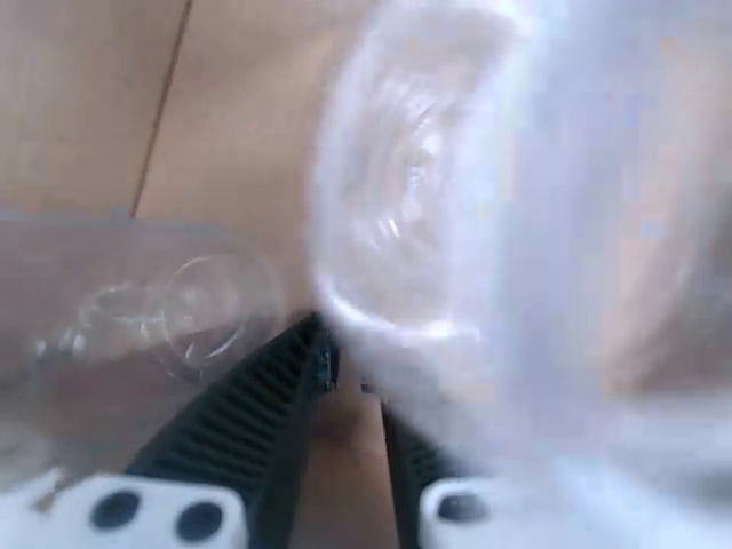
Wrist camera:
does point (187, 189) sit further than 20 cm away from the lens No.
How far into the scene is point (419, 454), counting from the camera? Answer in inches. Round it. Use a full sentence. Point (419, 454) lies at roughly 4 in from the camera.
